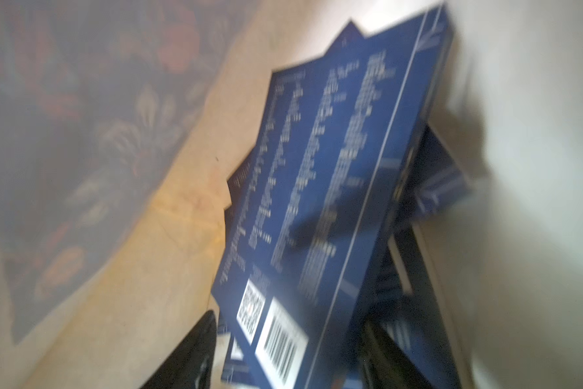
Move the end effector until it points at the navy book at (314, 205) — how far in each direction, sideways and vertical? Give it in cm.
=> right by 1.3 cm / up by 3.5 cm
How far must the jaws travel forward to reach the level of the navy book at (314, 205)? Give it in cm.
=> roughly 3.2 cm
